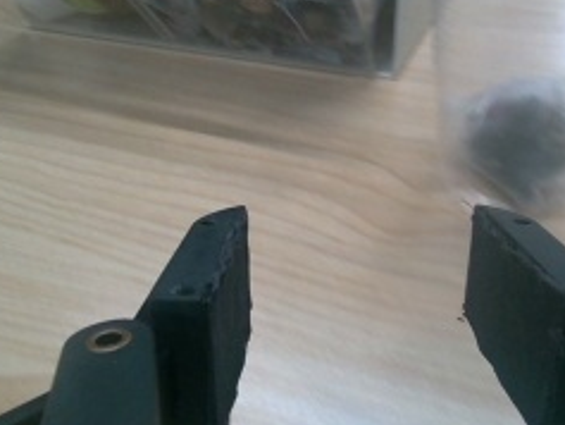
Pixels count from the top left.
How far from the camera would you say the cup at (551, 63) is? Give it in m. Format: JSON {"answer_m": 0.134}
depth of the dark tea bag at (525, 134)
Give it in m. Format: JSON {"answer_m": 0.158}
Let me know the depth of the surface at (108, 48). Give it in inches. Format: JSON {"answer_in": 12.7}
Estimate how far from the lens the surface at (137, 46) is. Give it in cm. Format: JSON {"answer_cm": 31.9}
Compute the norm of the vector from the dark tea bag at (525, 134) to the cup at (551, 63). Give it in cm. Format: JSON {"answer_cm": 2.9}
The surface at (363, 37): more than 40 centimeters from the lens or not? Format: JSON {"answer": false}
